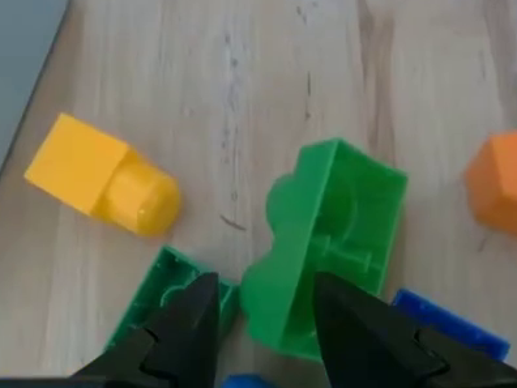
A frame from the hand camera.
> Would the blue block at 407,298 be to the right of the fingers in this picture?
Yes
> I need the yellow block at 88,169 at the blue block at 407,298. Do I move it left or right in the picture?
right
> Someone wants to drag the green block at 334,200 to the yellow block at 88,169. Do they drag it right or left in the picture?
left
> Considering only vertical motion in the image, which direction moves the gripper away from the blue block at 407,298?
up
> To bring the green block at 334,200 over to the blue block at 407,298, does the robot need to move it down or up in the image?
down
